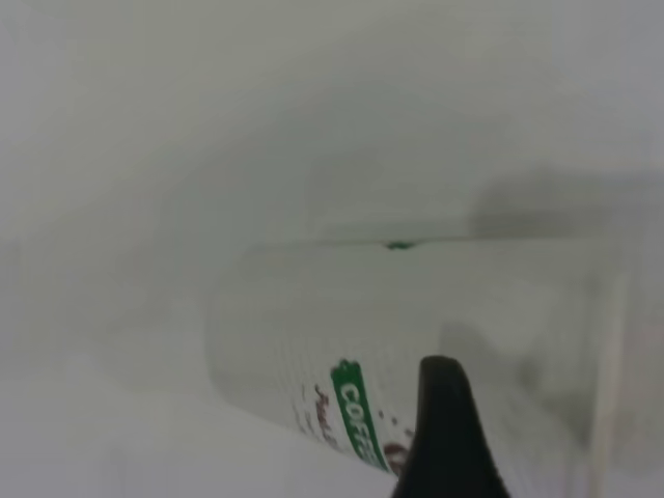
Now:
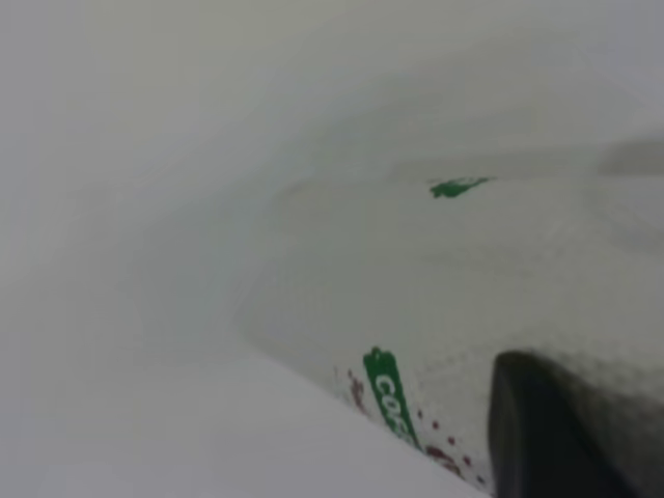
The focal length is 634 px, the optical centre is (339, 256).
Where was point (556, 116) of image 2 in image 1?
[421, 199]
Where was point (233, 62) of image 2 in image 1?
[152, 140]
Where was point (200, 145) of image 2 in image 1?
[119, 211]
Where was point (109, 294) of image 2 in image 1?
[23, 347]
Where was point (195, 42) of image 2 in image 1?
[116, 120]
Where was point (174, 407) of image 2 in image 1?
[90, 452]
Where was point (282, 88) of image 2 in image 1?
[197, 165]
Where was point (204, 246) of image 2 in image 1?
[122, 301]
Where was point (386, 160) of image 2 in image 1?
[289, 228]
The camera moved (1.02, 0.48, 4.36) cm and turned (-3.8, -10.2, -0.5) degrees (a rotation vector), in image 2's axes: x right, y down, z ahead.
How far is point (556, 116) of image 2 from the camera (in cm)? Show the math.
Match in image 1: (421, 199)
Lens distortion: small
Corrected for the turn = (421, 199) rotated by (3.8, 10.2, 0.5) degrees = (542, 154)
Parallax in y = 154 - 116 = 38 px
Pixels from centre = 154 - 256 = -102 px
Depth = (focal length · move down - pixels from centre · move ahead) / parallax = (634 · 0.48 - (-102) · 4.36) / 38 = (304.32 - (-444.72)) / 38 = 749.04 / 38 = 19.7 cm
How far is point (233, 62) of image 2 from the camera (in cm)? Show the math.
Match in image 1: (152, 140)
Lens distortion: small
Corrected for the turn = (152, 140) rotated by (3.8, 10.2, 0.5) degrees = (269, 100)
Parallax in y = 100 - 62 = 38 px
Pixels from centre = 100 - 256 = -156 px
Depth = (focal length · move down - pixels from centre · move ahead) / parallax = (634 · 0.48 - (-156) · 4.36) / 38 = (304.32 - (-680.16)) / 38 = 984.48 / 38 = 25.9 cm
